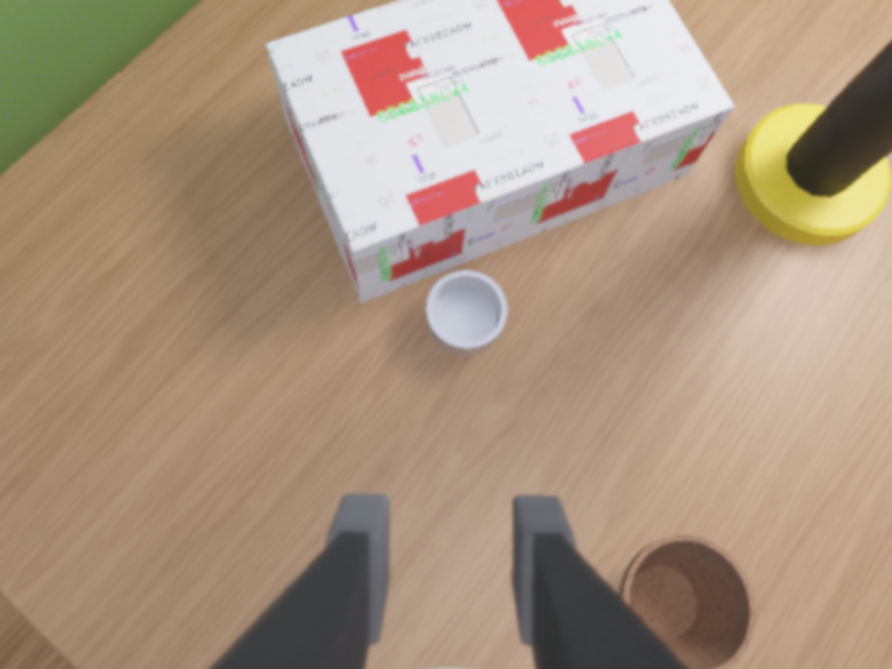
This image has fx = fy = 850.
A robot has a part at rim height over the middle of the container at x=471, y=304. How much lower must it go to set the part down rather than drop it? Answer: 2 centimetres
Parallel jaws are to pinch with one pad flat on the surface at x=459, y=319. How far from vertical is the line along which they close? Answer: 0°
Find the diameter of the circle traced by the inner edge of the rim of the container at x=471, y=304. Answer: 4 centimetres
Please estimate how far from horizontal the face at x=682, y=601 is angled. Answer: 0°
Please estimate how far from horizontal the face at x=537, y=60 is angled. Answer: 0°
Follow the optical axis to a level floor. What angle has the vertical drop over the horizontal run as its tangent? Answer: 74°
